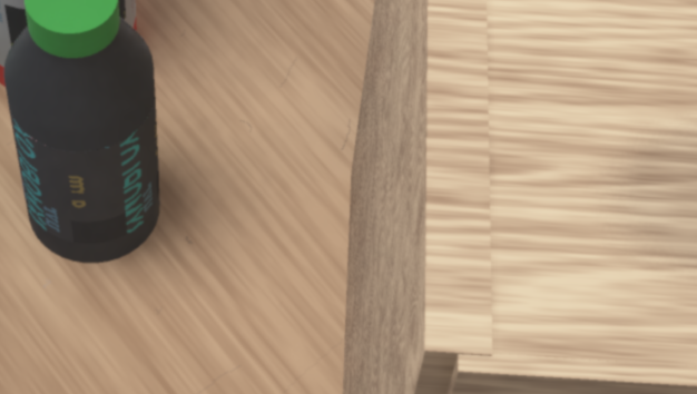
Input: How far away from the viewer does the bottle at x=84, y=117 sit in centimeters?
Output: about 54.6 centimetres
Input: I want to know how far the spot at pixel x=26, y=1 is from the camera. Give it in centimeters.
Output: about 52.6 centimetres
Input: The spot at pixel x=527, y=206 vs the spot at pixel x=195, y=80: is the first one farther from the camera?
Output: no
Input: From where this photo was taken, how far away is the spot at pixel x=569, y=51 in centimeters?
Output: about 34.1 centimetres
